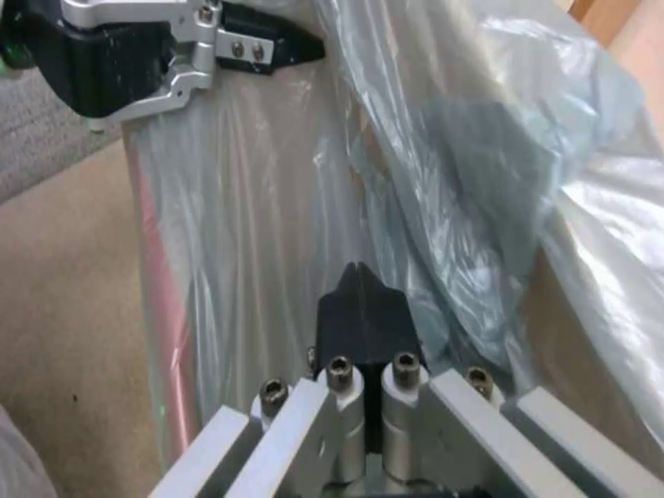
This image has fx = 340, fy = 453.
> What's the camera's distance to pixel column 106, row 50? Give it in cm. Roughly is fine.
Maybe 16 cm.
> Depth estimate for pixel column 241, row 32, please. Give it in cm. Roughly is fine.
It's roughly 19 cm from the lens.
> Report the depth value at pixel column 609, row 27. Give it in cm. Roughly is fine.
It's roughly 44 cm from the lens.
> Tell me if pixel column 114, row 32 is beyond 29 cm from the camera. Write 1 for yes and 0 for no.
0
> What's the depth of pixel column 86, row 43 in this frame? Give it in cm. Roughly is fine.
Depth: 16 cm.
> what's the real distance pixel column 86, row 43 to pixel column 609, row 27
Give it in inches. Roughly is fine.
It comes to 23 in.
